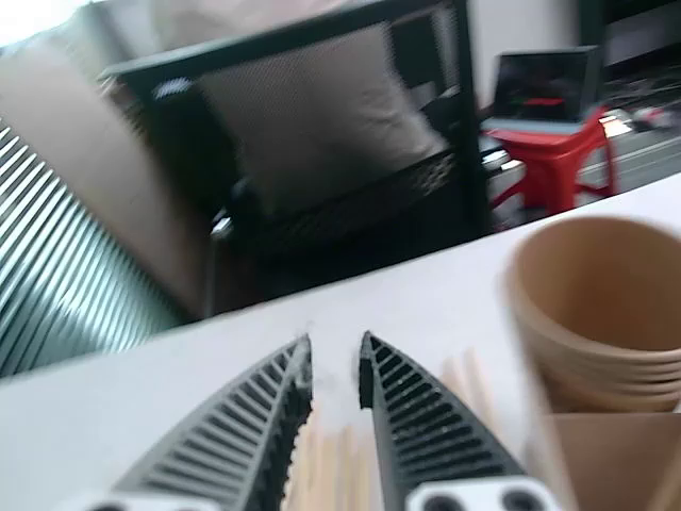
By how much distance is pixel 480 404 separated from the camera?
35.3 cm

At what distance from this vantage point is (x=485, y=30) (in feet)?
7.269

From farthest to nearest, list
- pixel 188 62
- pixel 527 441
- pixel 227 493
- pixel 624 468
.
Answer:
1. pixel 188 62
2. pixel 527 441
3. pixel 624 468
4. pixel 227 493

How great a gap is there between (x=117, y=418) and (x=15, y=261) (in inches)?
15.35

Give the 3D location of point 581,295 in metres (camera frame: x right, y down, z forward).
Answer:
(0.110, 0.018, 0.222)

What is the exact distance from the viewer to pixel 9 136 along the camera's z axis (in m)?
0.750

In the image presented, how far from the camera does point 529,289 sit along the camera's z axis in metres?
0.211

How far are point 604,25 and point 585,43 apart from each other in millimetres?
107

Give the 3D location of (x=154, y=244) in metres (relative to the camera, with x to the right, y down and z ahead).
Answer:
(-0.418, -0.028, 1.077)

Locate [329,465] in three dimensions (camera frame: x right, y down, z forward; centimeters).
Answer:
(-0.9, 14.9, 34.5)

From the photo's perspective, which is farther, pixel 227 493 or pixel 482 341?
pixel 482 341

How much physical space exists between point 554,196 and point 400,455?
52.02 inches

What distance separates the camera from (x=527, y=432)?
328 mm

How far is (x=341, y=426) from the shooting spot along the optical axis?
1.211 feet

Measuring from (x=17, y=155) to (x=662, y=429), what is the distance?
2.899 feet

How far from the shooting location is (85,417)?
448 millimetres

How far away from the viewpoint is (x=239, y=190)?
789 millimetres

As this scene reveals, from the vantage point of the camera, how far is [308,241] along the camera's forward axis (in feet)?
2.700

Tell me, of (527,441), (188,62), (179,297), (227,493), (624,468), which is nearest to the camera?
(227,493)

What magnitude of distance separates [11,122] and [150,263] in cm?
36.8

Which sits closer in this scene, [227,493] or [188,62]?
[227,493]

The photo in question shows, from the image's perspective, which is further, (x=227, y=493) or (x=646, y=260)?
(x=646, y=260)

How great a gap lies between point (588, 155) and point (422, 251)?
0.716m
